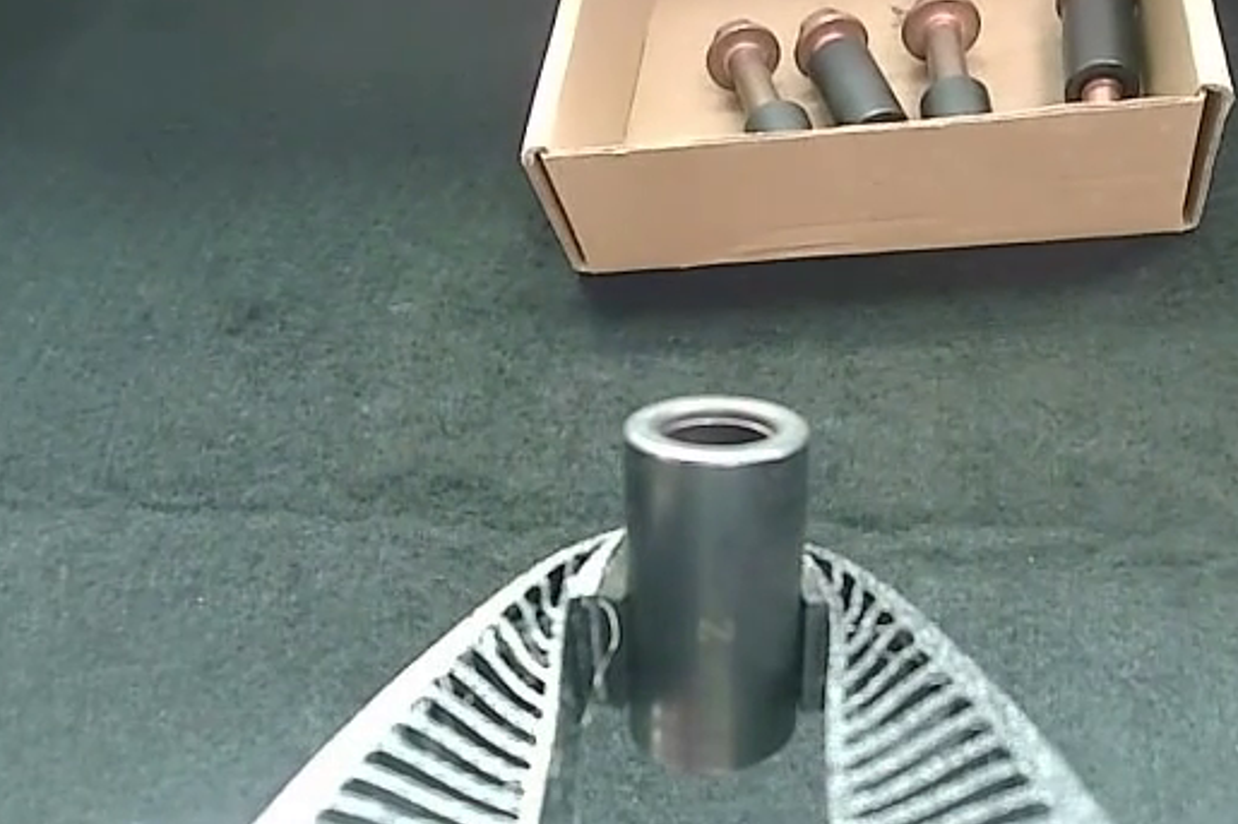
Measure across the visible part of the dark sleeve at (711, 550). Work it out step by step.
True span ≈ 4.1 cm
Edges: (711, 397), (711, 772)
Apparent span = 772 − 397 = 375 px
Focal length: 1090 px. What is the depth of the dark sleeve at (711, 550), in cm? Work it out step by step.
Depth = focal length × true span ÷ apparent span = 1090 × 4.1 ÷ 375 = 11.9 cm
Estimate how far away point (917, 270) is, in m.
0.264
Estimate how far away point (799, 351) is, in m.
0.255
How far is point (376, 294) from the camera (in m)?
0.289
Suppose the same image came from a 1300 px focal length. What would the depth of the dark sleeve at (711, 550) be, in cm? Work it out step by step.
Depth = focal length × true span ÷ apparent span = 1300 × 4.1 ÷ 375 = 14.2 cm
